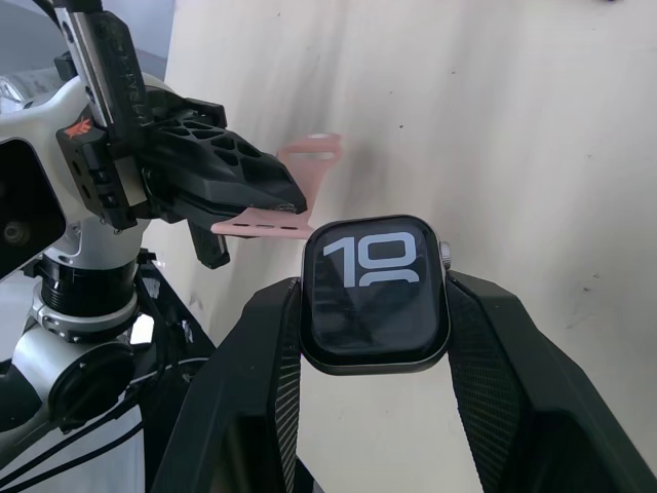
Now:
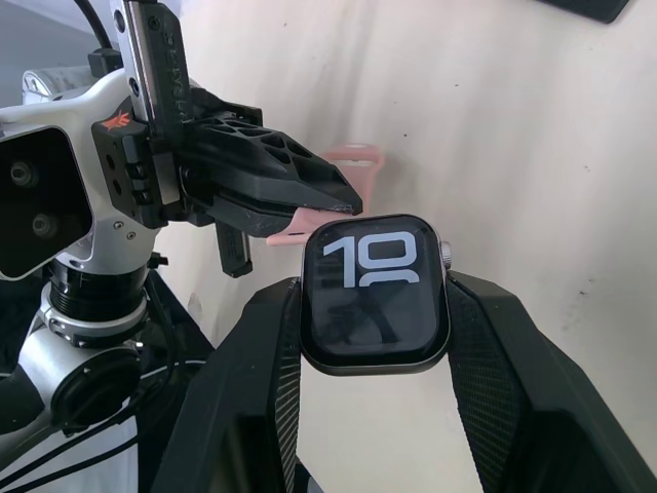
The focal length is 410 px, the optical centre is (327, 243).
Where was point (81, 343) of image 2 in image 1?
[76, 338]
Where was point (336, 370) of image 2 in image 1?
on the gripper
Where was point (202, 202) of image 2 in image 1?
[165, 203]
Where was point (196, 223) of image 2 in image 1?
[168, 220]
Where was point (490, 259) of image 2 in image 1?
[460, 250]
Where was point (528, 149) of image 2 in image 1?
[494, 140]
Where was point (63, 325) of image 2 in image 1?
[56, 321]
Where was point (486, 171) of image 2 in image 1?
[455, 162]
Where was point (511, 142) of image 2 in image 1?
[479, 133]
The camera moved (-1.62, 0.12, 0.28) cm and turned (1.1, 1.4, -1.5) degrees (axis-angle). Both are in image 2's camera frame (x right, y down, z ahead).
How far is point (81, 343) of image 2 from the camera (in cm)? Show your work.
Same point in image 1: (76, 338)
Lens distortion: small
Corrected for the turn = (76, 338) rotated by (-1.1, -1.4, 1.5) degrees = (58, 341)
Disparity in x = 58 − 81 = -23 px
Pixels from centre = 58 − 327 = -269 px
Depth = (focal length × move right − pixels from centre × move ahead) ÷ disparity = (410 × (-1.62) − (-269) × 0.28) ÷ (-23) = (-664.2 − (-75.32)) ÷ (-23) = -588.88 ÷ (-23) = 25.6 cm
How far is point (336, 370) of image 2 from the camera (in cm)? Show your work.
Same point in image 1: it moves with the camera, so can't triangulate
Depth ≈ 8.7 cm
